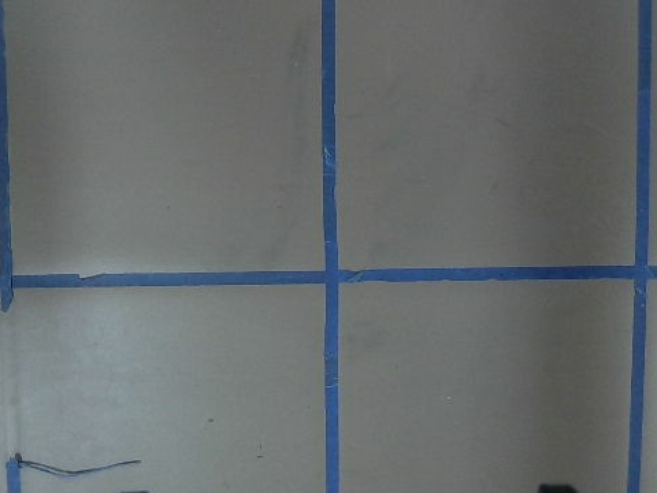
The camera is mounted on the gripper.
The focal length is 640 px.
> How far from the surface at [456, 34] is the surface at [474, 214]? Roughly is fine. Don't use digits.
thirteen centimetres
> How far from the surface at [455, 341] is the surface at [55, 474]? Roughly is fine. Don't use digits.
thirty-two centimetres
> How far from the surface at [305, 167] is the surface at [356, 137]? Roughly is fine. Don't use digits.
four centimetres
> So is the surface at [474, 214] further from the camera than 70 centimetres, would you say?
no
